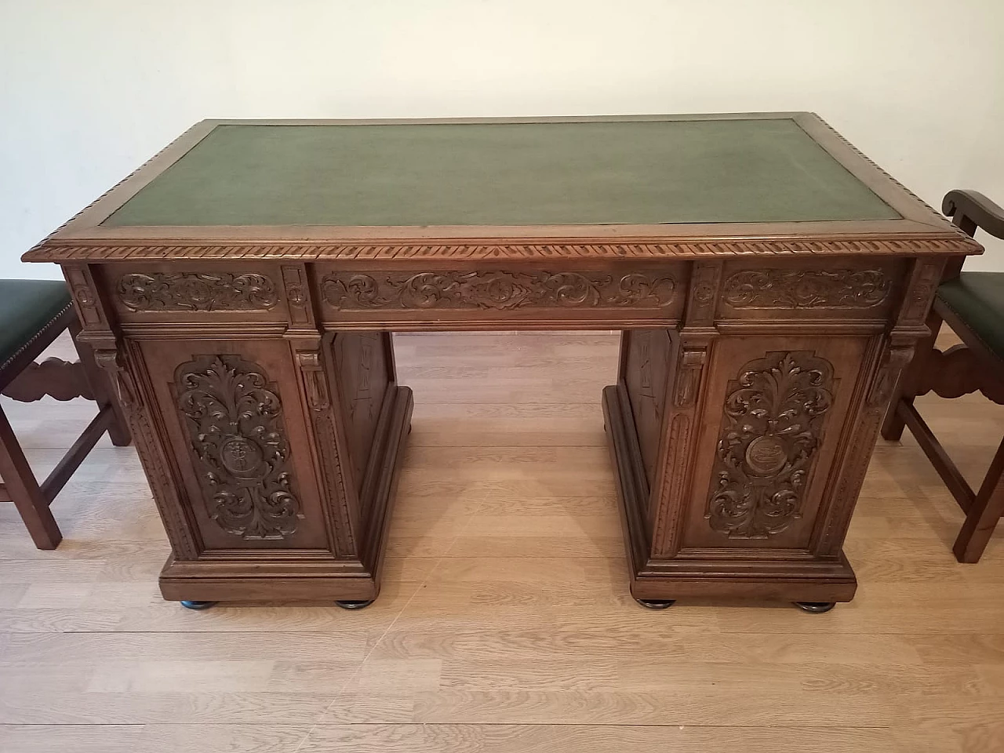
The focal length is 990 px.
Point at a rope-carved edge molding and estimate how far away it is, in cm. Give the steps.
Pixel: (509, 249)
Opposite edges: (24, 256), (980, 249)
Size in pixels = √((980 - 24)² + (256 - 249)²) = 956 px
Physical size ≈ 150.0 cm
Distance from the camera = focal length · physical size / size in pixels = 990 · 150.0 / 956 = 155.3 cm
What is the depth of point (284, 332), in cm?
167.4
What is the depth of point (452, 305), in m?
1.66
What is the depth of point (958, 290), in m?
2.10
